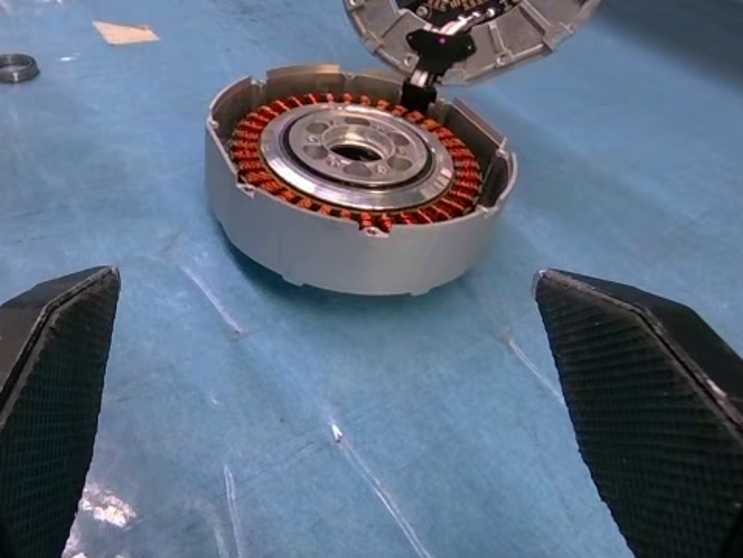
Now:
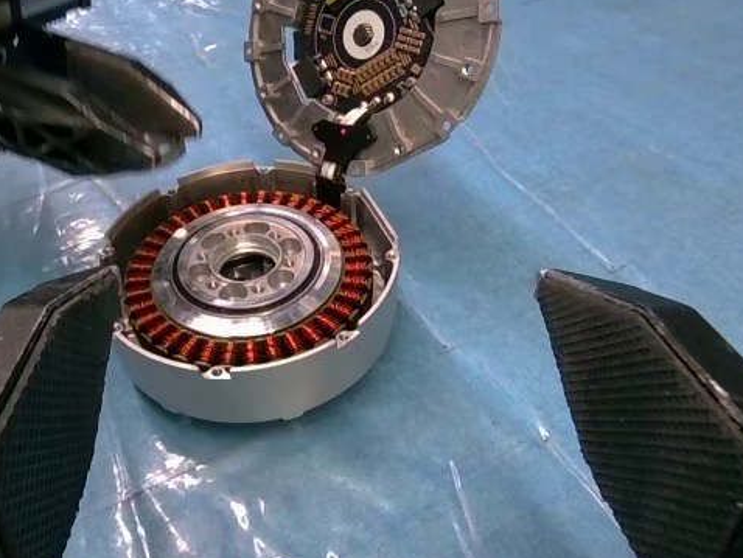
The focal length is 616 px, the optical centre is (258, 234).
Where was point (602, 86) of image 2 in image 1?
hidden
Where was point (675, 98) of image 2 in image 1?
[497, 115]
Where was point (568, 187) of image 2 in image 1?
hidden
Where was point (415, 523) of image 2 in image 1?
out of view
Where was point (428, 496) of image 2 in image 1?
[207, 532]
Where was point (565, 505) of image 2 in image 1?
[365, 536]
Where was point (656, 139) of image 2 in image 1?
hidden
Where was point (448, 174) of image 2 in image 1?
hidden
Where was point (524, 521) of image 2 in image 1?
out of view
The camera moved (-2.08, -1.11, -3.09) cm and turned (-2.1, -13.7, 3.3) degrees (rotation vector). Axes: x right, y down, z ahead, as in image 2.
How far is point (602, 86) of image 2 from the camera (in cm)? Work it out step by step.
In image 1: hidden, so can't triangulate
Estimated depth ≈ 30.2 cm
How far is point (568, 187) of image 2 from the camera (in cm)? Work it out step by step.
In image 1: hidden, so can't triangulate
Estimated depth ≈ 24.8 cm
